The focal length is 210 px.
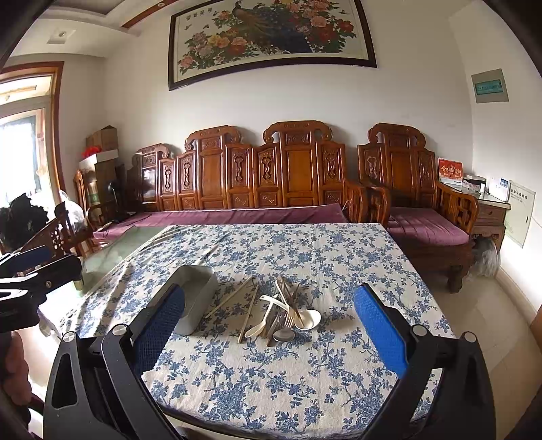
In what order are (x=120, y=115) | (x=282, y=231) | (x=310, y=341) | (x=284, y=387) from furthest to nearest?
(x=120, y=115)
(x=282, y=231)
(x=310, y=341)
(x=284, y=387)

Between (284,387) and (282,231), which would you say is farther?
(282,231)

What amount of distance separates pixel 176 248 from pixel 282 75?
1.472 metres

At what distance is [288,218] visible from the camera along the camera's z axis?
1.312 m

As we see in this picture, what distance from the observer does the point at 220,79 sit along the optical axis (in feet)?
4.594

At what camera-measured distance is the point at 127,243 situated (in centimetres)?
87.1

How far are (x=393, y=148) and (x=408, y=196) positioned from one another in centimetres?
39.0

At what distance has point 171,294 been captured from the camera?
0.312 ft

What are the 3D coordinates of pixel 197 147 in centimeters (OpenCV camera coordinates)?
(-61.9, -69.0, 161.5)

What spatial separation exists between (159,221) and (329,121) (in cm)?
153.3

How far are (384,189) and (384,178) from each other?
56.1 cm

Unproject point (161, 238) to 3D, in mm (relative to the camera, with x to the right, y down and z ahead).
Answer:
(-512, 48, 889)

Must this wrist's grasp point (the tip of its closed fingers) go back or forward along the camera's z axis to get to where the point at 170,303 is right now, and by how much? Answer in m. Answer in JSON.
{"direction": "back", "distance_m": 0.036}

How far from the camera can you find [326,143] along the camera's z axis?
4.651 ft

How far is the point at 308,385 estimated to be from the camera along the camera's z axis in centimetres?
27.8

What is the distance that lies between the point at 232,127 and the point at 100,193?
1453 mm

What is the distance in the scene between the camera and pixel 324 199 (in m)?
1.503

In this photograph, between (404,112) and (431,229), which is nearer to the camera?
(431,229)

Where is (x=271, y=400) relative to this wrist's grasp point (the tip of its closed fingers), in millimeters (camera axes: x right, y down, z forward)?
(2, 245, 125)

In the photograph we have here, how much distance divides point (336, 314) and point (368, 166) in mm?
1311

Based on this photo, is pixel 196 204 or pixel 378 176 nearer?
pixel 378 176

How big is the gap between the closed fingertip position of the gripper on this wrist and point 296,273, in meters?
0.481

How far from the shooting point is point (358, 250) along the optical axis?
676 mm

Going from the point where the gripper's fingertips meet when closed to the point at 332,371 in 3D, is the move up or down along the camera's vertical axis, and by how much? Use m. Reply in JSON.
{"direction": "down", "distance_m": 0.218}

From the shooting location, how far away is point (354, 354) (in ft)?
1.054

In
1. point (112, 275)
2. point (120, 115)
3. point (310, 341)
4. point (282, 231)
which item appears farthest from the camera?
point (120, 115)

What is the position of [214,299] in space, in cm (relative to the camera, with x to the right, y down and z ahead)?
(-14.3, 18.4, 50.9)
